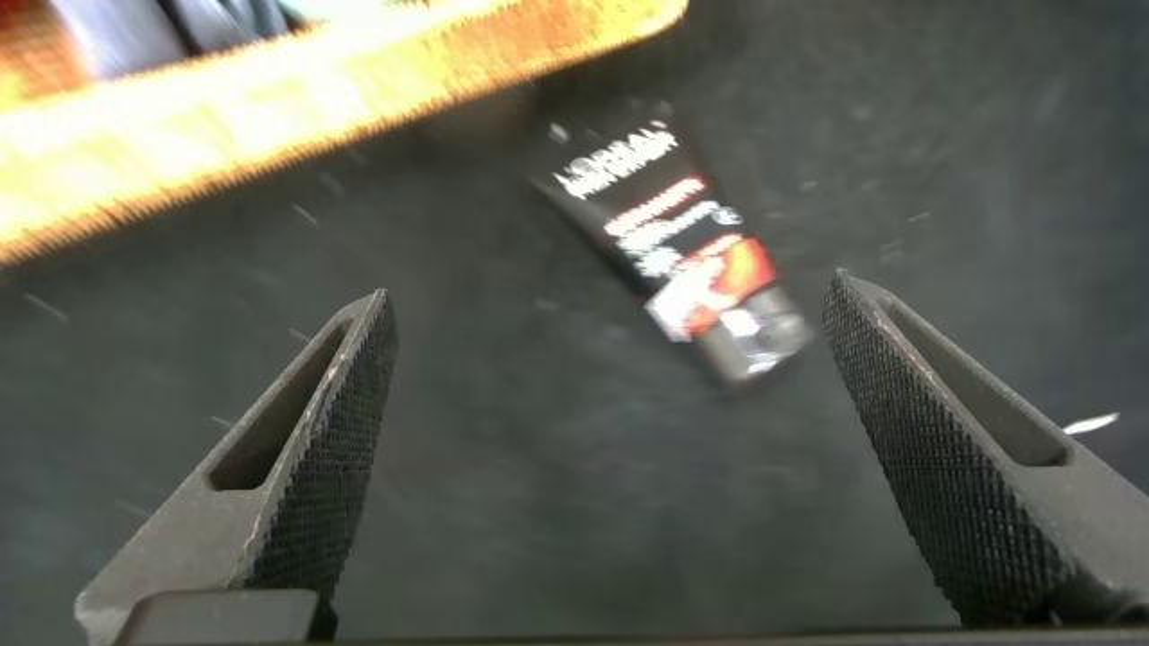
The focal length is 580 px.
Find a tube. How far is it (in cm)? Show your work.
Pixel: (629, 185)
Edges: (588, 130), (788, 356)
Apparent span = sqrt((788 - 588)^2 + (356 - 130)^2) = 302 px
Actual span ≈ 13.4 cm
Depth = focal length * actual span / apparent span = 580 * 13.4 / 302 = 25.7 cm
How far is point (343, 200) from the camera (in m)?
0.247
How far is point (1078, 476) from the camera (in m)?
0.073
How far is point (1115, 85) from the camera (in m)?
0.320
